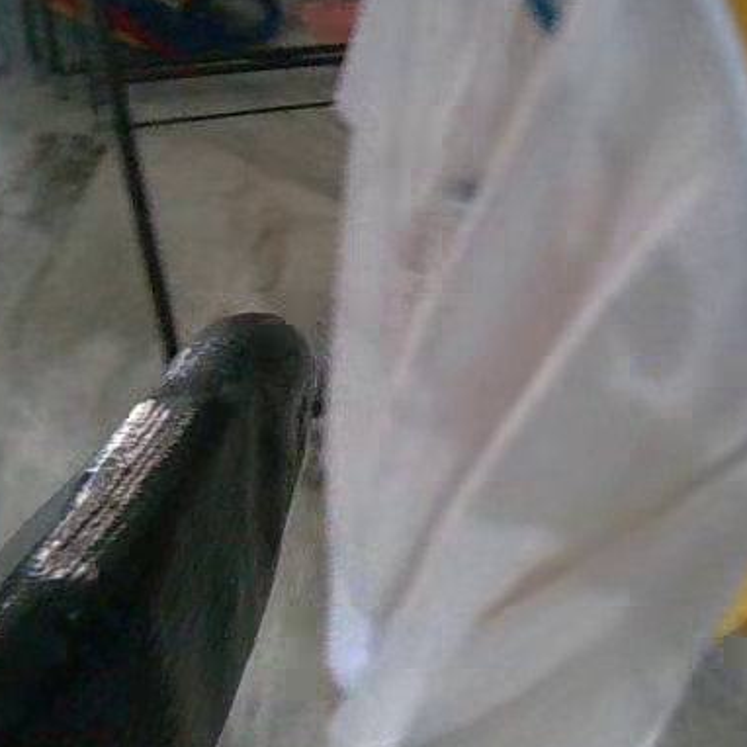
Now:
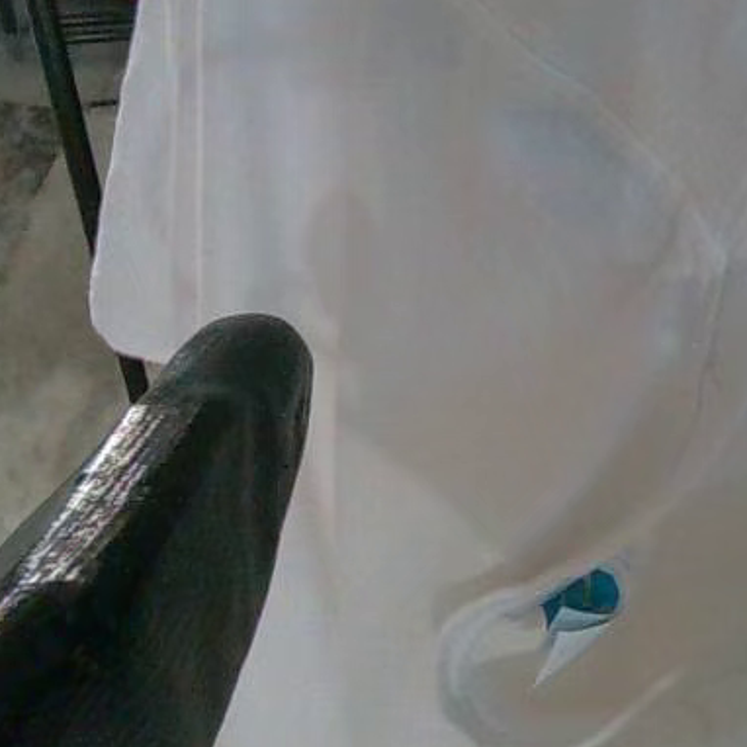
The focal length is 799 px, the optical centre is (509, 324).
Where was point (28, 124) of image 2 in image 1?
[70, 148]
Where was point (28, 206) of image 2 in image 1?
[70, 211]
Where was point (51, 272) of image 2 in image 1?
[91, 261]
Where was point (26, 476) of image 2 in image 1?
[71, 416]
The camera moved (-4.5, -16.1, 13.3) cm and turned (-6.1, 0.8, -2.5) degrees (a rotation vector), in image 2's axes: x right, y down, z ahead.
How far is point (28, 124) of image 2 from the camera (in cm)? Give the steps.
Match in image 1: (70, 148)
Lens distortion: small
Corrected for the turn = (70, 148) rotated by (6.1, -0.8, 2.5) degrees = (52, 34)
Parallax in y = 34 - 124 = -90 px
Pixels from centre = 34 - 324 = -290 px
Depth = (focal length · move down - pixels from centre · move ahead) / parallax = (799 · (-16.1) - (-290) · 13.3) / (-90) = (-12863.9 - (-3857)) / (-90) = -9006.9 / (-90) = 100.1 cm
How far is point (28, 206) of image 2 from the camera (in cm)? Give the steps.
Match in image 1: (70, 211)
Lens distortion: small
Corrected for the turn = (70, 211) rotated by (6.1, -0.8, 2.5) degrees = (53, 101)
Parallax in y = 101 - 206 = -105 px
Pixels from centre = 101 - 324 = -223 px
Depth = (focal length · move down - pixels from centre · move ahead) / parallax = (799 · (-16.1) - (-223) · 13.3) / (-105) = (-12863.9 - (-2965.9)) / (-105) = -9898 / (-105) = 94.3 cm
